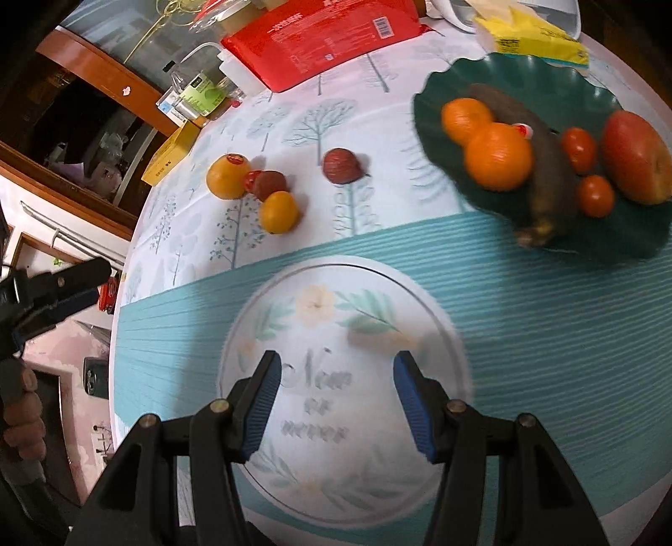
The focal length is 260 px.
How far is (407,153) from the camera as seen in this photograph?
185mm

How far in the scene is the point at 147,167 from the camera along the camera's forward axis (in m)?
0.48

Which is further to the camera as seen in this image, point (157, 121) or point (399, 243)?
point (157, 121)

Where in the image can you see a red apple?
(634, 155)

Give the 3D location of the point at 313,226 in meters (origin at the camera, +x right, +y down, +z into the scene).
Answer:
(-0.019, -0.051, 0.205)

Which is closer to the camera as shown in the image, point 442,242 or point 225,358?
point 442,242

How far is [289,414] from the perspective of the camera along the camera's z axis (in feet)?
0.55

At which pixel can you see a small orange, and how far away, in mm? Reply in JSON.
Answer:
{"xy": [278, 212], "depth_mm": 195}

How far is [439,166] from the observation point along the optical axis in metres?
0.14

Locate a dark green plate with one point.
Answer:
(545, 79)

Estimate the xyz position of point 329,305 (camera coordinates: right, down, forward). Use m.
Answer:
(-0.005, 0.011, 0.178)

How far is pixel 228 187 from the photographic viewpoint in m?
0.24

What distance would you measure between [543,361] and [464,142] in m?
0.15

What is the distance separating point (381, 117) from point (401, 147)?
56 mm

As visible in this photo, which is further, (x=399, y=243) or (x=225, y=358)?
(x=225, y=358)

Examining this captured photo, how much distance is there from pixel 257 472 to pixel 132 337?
1.101ft

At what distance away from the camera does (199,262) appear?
273mm

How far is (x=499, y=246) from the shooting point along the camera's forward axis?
135 mm

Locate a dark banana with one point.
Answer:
(545,168)

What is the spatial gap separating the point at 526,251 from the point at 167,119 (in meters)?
0.86

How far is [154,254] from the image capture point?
361mm
